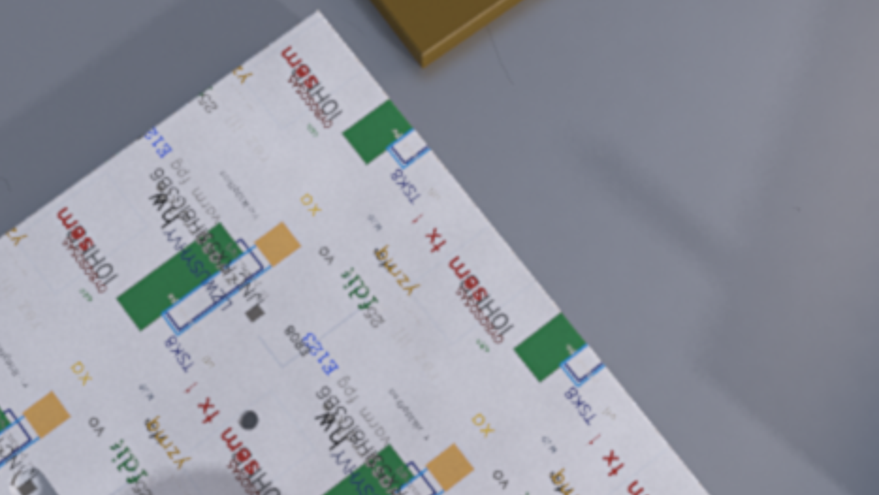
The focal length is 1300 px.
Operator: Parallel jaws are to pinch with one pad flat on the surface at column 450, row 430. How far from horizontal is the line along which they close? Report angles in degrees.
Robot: 90°
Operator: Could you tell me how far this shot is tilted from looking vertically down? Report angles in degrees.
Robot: 14°
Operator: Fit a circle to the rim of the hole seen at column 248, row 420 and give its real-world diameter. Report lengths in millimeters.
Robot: 4 mm
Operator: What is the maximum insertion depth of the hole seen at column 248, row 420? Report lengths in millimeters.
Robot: 5 mm
